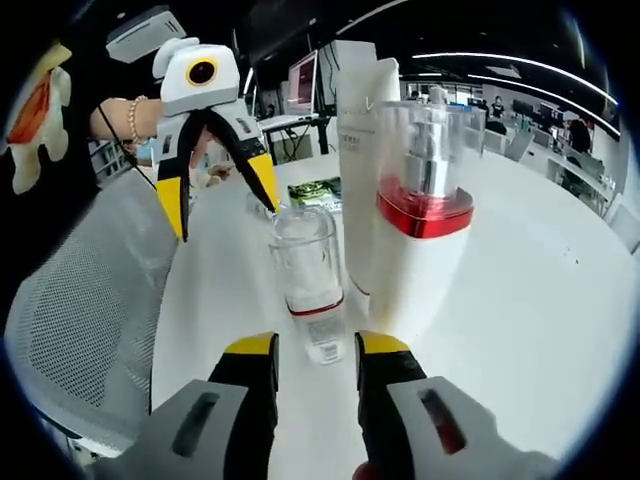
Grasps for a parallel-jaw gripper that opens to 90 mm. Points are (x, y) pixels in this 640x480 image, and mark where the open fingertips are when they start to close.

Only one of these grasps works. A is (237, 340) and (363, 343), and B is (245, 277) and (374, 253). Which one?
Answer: B

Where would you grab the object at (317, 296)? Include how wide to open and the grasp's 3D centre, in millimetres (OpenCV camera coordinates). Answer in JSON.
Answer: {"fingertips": [[262, 280], [365, 274]], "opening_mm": 50, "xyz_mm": [-2, 18, 99]}

